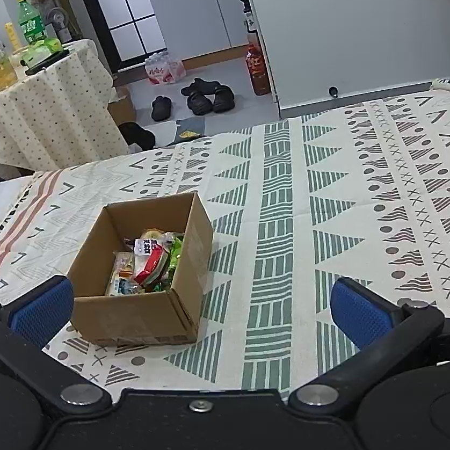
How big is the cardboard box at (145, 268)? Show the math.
Actual span: about 17.5 cm
Endpoints: (70, 268), (207, 268)
Apparent span = 207 - 70 = 137 px
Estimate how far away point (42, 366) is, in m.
0.06
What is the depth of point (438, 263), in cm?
41.3
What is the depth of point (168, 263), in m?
0.49
